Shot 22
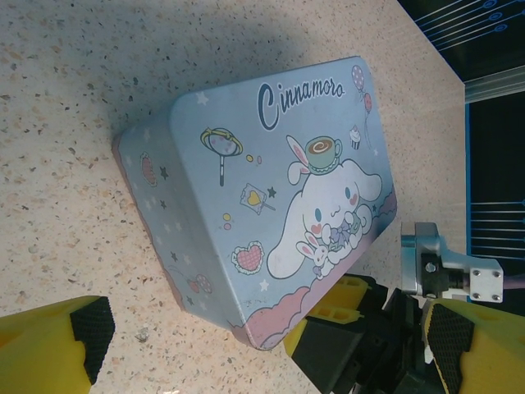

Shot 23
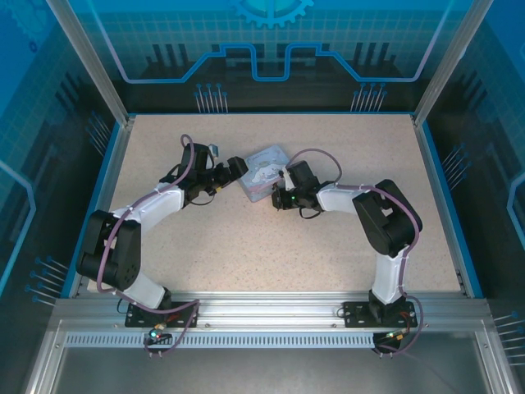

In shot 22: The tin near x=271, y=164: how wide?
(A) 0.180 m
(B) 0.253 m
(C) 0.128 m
(C) 0.128 m
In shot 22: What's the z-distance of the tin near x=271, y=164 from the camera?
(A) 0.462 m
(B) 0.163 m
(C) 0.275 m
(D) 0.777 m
(B) 0.163 m
